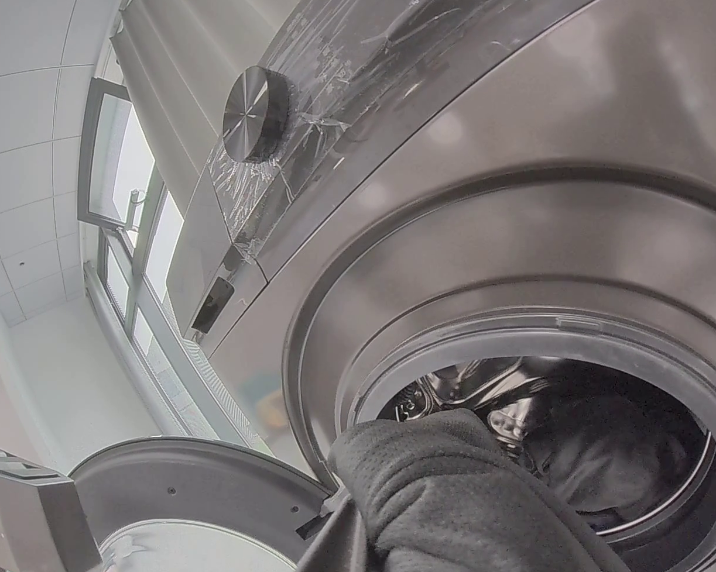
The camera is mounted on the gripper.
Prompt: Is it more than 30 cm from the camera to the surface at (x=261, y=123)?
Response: No.

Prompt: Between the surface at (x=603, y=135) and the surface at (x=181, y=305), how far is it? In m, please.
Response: 0.392

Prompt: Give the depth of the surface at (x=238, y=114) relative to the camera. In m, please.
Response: 0.177

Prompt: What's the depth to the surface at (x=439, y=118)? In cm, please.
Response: 12.6

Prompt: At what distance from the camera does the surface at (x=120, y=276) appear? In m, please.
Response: 2.628

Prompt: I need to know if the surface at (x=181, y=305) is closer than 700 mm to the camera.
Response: Yes.

